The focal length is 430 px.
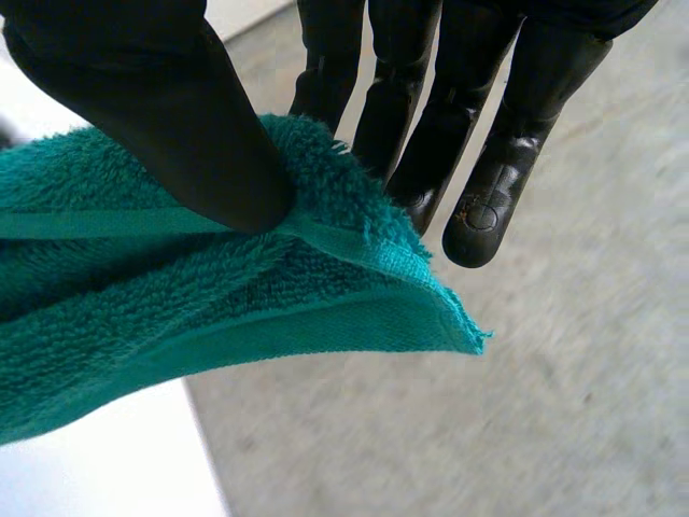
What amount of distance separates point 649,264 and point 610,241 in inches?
2.49

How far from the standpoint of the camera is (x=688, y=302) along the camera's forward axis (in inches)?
24.74

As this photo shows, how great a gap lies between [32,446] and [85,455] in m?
0.067

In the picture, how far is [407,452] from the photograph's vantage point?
0.663 meters

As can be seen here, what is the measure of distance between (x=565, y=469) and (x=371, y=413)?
0.292 meters

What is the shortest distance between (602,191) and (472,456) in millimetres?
474

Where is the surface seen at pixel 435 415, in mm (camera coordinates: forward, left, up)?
(667, -149, -253)

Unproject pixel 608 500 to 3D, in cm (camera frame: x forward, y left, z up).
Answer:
(59.1, -37.7, -34.5)

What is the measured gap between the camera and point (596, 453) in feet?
1.991

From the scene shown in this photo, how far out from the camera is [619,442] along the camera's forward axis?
0.605 meters

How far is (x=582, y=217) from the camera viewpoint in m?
0.689

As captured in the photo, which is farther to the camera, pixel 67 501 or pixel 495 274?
pixel 495 274

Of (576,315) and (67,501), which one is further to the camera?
(576,315)

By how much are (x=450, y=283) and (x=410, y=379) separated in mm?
171

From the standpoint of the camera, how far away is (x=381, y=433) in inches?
26.69

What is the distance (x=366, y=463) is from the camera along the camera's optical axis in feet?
2.206

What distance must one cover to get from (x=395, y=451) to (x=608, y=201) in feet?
1.738

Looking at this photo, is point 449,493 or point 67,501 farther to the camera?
point 449,493

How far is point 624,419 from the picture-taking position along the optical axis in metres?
0.610

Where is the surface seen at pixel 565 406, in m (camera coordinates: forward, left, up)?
(0.631, -0.337, -0.227)

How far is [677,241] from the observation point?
650mm
